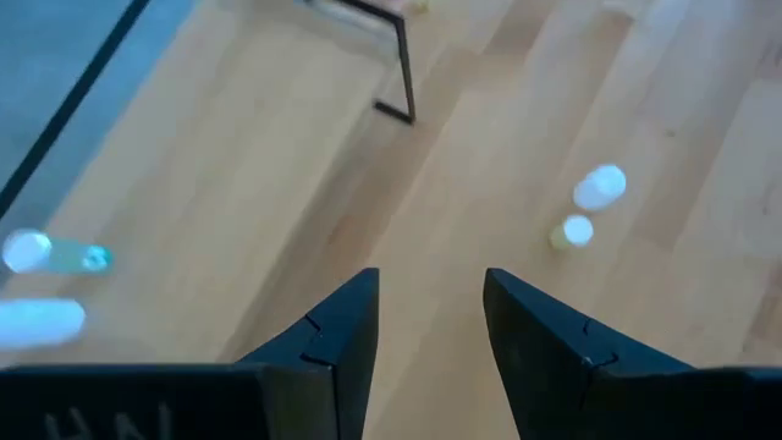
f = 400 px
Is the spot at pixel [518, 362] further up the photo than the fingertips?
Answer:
no
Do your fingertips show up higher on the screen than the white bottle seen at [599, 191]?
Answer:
no
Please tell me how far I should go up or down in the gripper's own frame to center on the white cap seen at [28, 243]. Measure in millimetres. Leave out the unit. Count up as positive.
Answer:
-47
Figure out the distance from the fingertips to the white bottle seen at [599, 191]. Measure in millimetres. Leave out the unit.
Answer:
334
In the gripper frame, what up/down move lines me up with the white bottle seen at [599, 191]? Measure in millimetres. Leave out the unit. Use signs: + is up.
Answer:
-45
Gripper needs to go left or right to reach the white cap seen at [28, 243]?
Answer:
left
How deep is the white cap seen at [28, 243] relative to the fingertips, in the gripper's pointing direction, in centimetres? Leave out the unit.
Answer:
14.5
